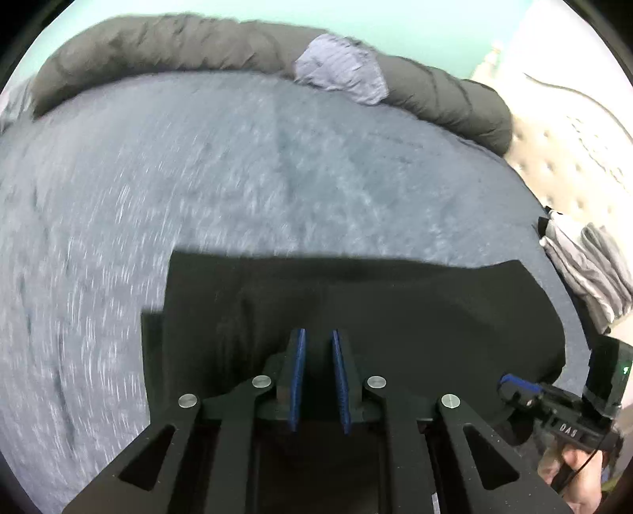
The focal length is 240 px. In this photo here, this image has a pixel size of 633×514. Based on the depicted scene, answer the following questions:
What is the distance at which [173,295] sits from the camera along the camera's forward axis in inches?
4.91

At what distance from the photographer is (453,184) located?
425 millimetres

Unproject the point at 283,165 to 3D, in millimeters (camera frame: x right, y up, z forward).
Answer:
(-41, 129, 282)

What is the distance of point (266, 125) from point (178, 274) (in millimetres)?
310

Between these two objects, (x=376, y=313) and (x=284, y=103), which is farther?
(x=284, y=103)

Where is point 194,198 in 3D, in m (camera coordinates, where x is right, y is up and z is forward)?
(-0.121, 0.070, 0.213)

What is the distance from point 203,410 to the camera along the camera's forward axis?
6.3cm

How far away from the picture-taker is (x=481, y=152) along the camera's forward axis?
672 mm

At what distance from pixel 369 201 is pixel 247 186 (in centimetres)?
14.8

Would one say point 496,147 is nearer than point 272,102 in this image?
No

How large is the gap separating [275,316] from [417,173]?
387 mm

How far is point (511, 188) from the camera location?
58.6 centimetres

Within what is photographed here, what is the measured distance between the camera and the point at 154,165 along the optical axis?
222mm

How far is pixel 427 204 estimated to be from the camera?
337 millimetres

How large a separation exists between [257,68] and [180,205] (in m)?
0.53

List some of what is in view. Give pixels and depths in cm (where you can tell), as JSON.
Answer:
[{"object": "rolled dark grey duvet", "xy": [178, 44]}, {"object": "crumpled lilac cloth", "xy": [340, 79], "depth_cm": 51.5}, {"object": "black garment", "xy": [396, 312], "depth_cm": 15.7}, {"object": "blue-grey bedspread", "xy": [198, 178], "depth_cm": 22.9}, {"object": "tufted headboard", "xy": [574, 138]}]

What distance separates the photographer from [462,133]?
67.4 centimetres

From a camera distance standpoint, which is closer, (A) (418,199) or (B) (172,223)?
(B) (172,223)
